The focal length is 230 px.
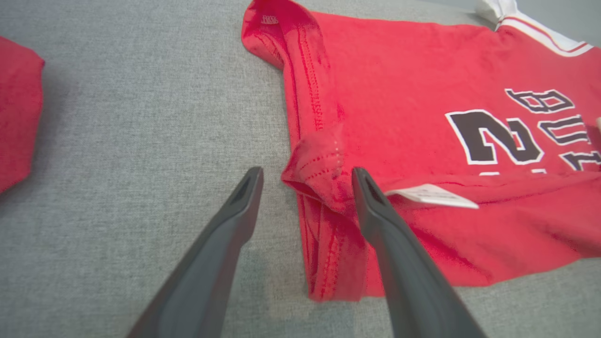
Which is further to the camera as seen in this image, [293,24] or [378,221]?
[293,24]

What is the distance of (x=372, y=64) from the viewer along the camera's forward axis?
0.180m

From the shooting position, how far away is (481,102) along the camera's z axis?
7.18 inches

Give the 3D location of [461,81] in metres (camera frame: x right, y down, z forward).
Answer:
(0.136, -0.067, 0.190)

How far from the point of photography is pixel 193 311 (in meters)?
0.054

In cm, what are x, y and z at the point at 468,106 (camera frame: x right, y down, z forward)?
(13.3, -4.3, 17.7)

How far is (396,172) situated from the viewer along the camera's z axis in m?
0.147

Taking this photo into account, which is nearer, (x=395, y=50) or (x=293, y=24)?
(x=293, y=24)

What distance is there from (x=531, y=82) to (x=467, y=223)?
184 mm

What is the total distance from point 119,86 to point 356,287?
0.185 meters

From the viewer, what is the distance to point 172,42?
165 mm

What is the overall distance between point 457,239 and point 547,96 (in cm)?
19.6

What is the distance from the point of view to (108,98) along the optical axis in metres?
0.140

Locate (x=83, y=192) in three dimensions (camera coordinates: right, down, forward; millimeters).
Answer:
(-115, 17, 117)

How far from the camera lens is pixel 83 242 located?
10.8 centimetres

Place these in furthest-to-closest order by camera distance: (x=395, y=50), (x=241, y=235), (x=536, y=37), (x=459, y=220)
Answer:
(x=536, y=37), (x=395, y=50), (x=459, y=220), (x=241, y=235)

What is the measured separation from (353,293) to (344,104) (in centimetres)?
11.5

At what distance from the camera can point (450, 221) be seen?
0.424 ft

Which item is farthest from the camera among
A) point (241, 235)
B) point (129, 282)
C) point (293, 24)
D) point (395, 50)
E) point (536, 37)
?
point (536, 37)

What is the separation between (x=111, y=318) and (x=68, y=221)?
0.175 feet

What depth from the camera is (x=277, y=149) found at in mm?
142

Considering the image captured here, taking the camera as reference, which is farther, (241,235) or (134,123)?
(134,123)

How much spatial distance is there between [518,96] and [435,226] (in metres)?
0.166
